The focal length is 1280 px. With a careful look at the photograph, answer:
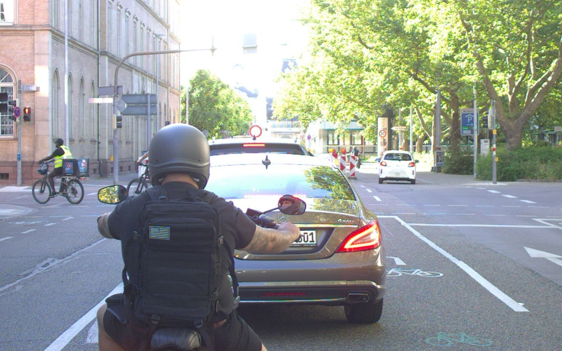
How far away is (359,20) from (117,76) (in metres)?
19.4

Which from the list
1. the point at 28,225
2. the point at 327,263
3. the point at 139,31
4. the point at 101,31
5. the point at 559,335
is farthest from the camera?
the point at 139,31

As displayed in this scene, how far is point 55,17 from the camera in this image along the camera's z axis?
48.3 m

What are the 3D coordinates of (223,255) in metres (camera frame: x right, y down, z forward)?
(-0.22, 0.31, 4.97)

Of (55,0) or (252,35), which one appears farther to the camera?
(252,35)

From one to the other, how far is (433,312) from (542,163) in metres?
43.6

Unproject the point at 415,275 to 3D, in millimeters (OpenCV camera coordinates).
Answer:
(1586, 1168, 15007)

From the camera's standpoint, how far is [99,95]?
5727 centimetres

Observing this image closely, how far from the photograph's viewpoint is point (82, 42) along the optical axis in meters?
53.2

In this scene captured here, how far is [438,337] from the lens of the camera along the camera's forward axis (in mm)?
10174

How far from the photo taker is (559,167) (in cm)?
5329

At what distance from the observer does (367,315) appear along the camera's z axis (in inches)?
415

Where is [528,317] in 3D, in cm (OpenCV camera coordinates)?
(222, 127, 1141)

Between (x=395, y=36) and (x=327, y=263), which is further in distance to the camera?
(x=395, y=36)

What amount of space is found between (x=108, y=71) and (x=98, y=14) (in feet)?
12.5

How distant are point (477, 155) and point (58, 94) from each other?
30.2m

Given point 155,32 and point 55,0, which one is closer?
point 55,0

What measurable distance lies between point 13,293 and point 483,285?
5111 mm

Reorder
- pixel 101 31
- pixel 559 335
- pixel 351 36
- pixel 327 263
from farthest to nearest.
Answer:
pixel 351 36 > pixel 101 31 > pixel 559 335 > pixel 327 263

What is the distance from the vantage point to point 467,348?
31.8ft

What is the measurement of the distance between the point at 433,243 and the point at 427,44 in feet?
172

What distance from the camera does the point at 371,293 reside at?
971cm

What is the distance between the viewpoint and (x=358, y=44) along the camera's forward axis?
76876mm
